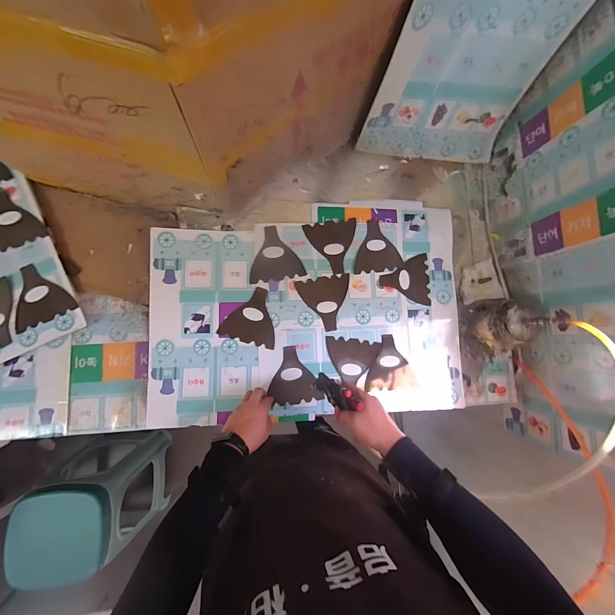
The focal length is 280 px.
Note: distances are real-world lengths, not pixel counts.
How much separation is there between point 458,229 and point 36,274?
1024mm

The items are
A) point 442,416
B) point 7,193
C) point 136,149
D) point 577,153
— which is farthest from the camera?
point 442,416

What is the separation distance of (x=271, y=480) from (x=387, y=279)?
510mm

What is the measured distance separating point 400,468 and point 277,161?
0.62 metres

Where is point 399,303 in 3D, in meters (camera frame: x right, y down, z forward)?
(0.233, -0.011, 0.699)

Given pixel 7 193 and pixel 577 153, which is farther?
pixel 7 193

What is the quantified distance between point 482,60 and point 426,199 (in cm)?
27.7

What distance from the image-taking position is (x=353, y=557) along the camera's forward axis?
294 mm

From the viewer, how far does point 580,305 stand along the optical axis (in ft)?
1.82

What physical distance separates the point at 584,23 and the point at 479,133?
22.0cm

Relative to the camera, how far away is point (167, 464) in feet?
4.00

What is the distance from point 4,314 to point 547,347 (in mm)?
1204

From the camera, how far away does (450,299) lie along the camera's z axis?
2.333 feet

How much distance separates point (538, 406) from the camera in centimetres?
64.8

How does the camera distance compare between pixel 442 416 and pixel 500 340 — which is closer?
pixel 500 340

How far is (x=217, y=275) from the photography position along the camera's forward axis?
659 mm

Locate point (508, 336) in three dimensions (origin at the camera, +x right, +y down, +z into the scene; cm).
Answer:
(43.9, 6.2, 60.2)

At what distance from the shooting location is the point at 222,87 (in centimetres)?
36.7

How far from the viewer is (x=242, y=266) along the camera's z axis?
0.67 metres

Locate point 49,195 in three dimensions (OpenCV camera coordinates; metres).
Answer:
(-0.599, -0.259, 0.638)

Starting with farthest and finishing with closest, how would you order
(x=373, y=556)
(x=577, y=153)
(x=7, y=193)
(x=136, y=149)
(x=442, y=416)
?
(x=442, y=416)
(x=7, y=193)
(x=577, y=153)
(x=136, y=149)
(x=373, y=556)

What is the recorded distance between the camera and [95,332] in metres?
0.64

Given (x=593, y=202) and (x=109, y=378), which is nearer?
(x=593, y=202)
